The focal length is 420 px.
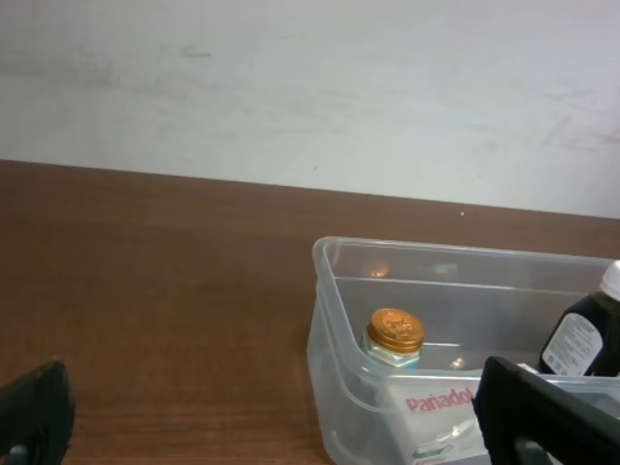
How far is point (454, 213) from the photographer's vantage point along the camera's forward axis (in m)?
0.656

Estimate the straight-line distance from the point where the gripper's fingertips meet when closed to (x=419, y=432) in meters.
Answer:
0.173

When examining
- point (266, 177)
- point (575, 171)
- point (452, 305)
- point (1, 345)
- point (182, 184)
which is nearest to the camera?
point (1, 345)

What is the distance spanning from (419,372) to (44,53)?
21.80 inches

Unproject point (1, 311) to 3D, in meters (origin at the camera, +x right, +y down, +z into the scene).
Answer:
(-0.245, 0.063, 0.314)

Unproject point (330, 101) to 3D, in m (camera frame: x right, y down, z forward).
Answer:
(0.027, -0.181, 0.584)

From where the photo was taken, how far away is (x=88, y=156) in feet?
1.833

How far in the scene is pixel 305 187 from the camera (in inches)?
25.15

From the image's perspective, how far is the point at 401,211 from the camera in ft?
2.048

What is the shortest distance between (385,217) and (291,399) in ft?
1.144

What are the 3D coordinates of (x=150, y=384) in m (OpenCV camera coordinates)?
(-0.112, 0.107, 0.286)

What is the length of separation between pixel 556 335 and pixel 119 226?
1.420 ft

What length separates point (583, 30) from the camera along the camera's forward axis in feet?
1.959

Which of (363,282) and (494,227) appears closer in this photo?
(363,282)

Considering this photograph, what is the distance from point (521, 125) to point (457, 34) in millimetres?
179

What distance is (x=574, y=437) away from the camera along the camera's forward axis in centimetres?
6.9

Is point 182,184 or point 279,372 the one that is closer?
point 279,372

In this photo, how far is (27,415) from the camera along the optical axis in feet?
0.246

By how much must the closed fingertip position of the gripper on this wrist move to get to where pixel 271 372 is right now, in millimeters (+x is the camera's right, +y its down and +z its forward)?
(-21, 73, 224)

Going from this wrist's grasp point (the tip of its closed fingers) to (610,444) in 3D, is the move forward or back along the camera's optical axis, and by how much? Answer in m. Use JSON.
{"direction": "back", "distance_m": 0.032}

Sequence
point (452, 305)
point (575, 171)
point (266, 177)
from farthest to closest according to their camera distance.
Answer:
1. point (575, 171)
2. point (266, 177)
3. point (452, 305)

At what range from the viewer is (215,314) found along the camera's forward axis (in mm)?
360

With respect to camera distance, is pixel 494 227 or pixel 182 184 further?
pixel 494 227

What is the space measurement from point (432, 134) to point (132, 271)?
0.464 m

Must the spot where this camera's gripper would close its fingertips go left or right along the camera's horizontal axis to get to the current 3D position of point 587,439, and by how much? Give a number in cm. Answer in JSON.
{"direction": "right", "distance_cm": 5.0}

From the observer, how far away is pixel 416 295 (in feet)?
1.144

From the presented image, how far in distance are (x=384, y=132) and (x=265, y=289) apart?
0.331 metres
